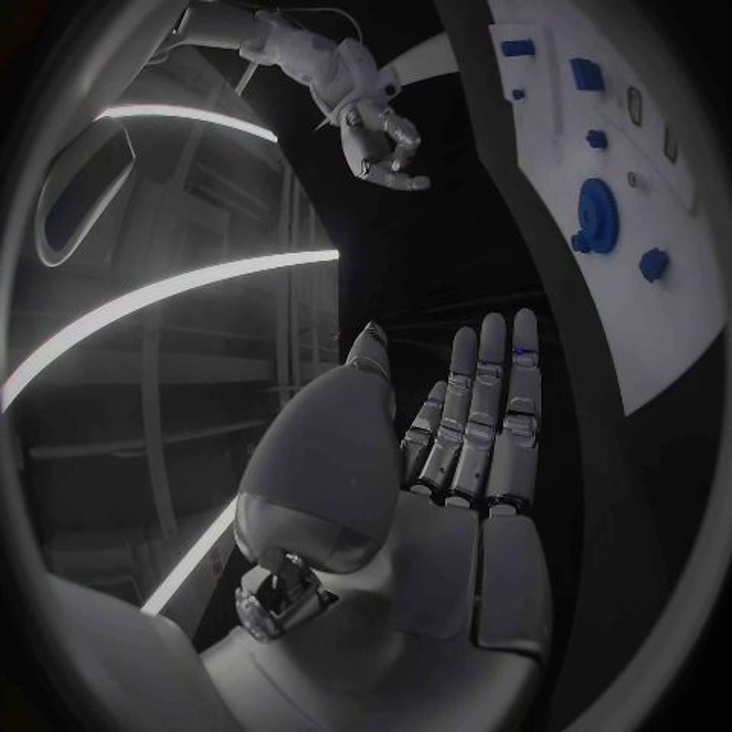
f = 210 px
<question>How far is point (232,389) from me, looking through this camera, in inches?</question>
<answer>70.7 in.</answer>
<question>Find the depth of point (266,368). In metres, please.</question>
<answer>Somewhere near 2.055 m.</answer>
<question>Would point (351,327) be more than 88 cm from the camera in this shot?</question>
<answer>yep</answer>
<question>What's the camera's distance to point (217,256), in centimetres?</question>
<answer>About 171.0 cm from the camera.</answer>
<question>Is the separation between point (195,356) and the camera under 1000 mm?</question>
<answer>nope</answer>
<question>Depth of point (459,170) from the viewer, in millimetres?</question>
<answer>860 mm from the camera.</answer>
